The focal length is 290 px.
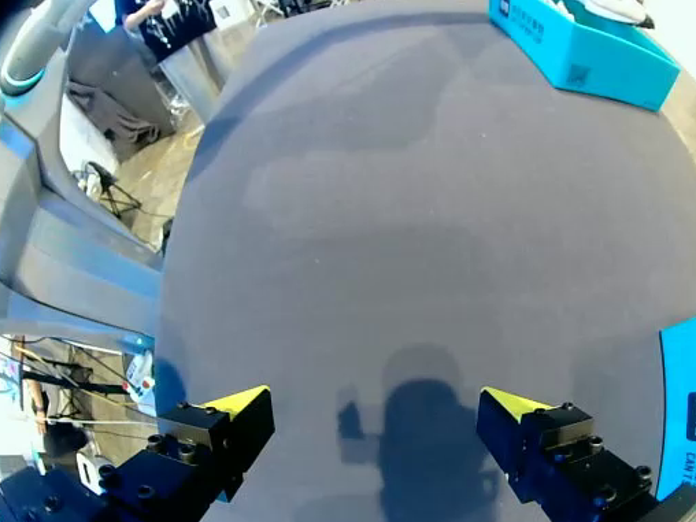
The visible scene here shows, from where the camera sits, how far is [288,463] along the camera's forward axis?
0.23 meters

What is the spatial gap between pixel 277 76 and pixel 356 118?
265 mm

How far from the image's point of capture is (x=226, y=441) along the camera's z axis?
0.219 feet

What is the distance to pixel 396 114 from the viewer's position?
363 mm

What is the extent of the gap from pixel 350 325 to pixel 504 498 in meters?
0.23

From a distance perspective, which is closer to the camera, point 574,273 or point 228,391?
point 574,273

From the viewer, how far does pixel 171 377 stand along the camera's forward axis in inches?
11.90

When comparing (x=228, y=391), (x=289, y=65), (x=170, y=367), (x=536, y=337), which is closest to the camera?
(x=536, y=337)

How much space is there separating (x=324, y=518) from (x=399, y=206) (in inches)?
13.54

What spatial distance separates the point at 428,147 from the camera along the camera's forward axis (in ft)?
1.08

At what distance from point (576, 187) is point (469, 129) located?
15.6cm

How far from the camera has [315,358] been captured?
26.8 centimetres

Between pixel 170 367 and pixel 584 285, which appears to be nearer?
pixel 584 285

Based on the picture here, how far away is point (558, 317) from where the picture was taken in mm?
221

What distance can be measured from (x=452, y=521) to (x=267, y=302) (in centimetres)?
29.9

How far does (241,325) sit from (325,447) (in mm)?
158

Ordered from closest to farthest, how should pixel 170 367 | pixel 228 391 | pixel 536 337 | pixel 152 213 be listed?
pixel 536 337 → pixel 228 391 → pixel 170 367 → pixel 152 213

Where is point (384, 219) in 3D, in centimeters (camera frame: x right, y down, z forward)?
(3.8, -4.4, 30.5)

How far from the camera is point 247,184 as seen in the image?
14.98 inches

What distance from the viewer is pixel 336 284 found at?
29.1 cm

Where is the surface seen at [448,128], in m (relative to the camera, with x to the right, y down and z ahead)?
(0.127, -0.178, 0.334)

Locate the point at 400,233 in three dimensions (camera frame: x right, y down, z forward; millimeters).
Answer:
(54, -29, 294)

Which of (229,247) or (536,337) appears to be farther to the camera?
(229,247)
